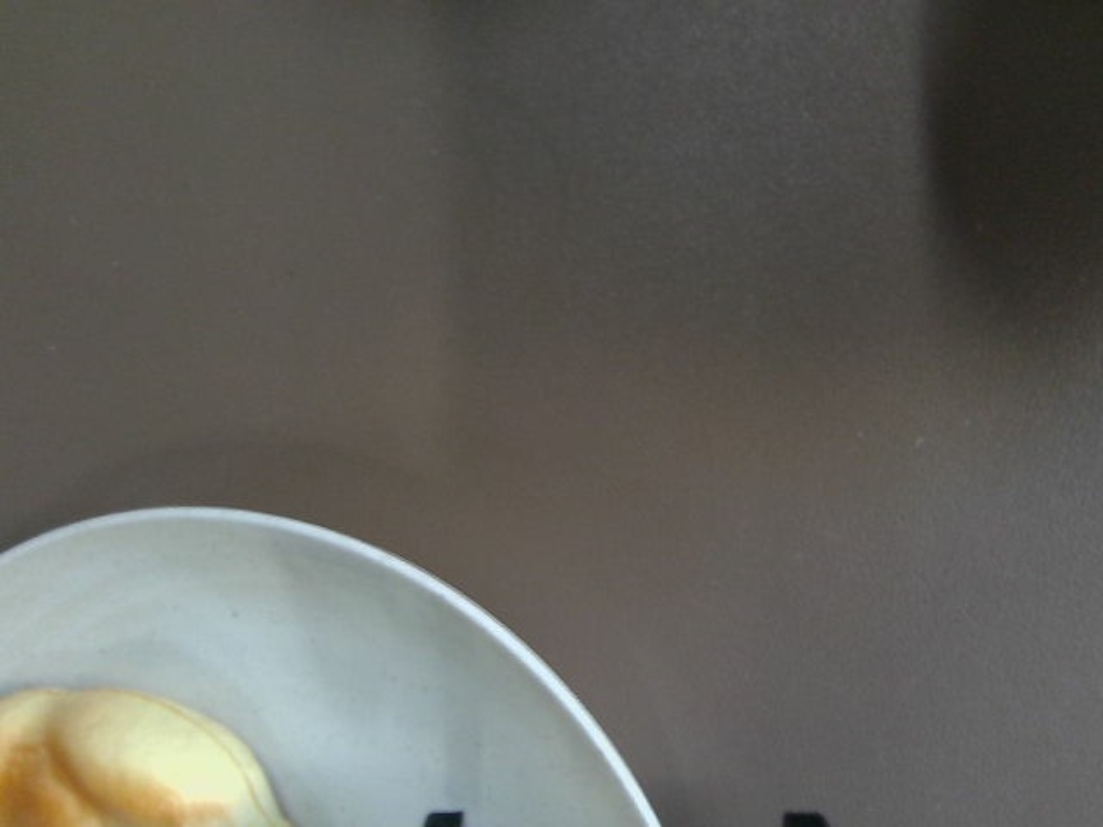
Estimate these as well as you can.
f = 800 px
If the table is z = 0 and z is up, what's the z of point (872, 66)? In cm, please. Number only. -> 0.0
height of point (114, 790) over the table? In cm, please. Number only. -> 2.0
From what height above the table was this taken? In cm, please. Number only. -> 16.5
